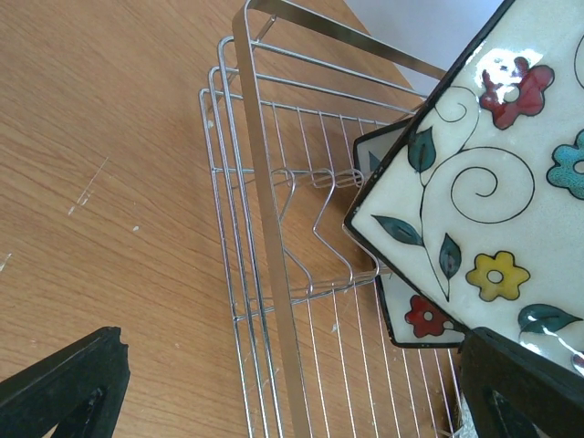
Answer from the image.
### Which vertical line of a 3x3 composition grid lies closer to the square plate seen at column 471, row 207: right or left?
right

### If the camera pans steadily, which direction, right or left, makes the square plate seen at column 471, row 207 drop out of view soonest?
left

